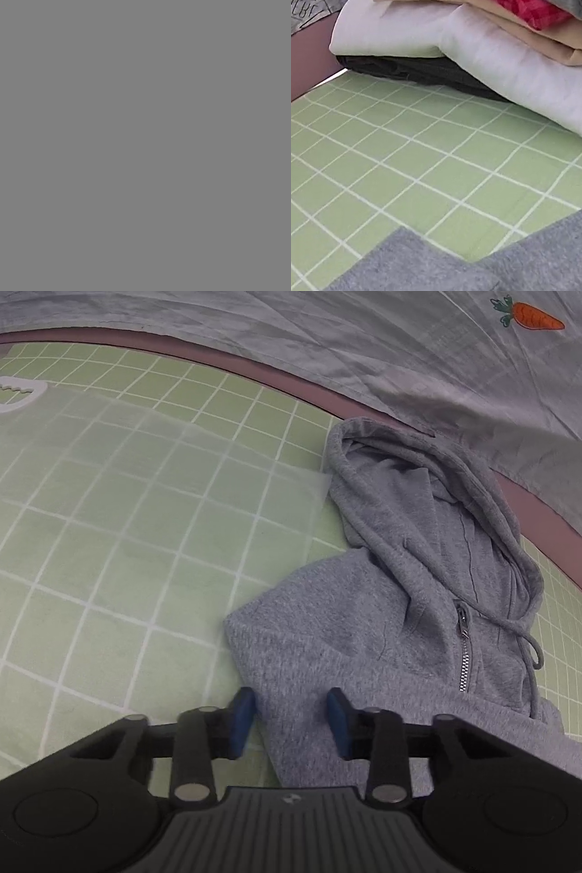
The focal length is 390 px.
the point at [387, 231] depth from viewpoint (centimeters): 27
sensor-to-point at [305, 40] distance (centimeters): 52
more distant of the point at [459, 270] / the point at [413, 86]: point at [413, 86]
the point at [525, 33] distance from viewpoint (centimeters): 32
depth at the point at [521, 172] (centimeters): 30
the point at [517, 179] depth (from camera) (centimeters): 29
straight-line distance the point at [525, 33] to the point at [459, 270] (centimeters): 20
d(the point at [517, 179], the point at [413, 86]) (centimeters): 21
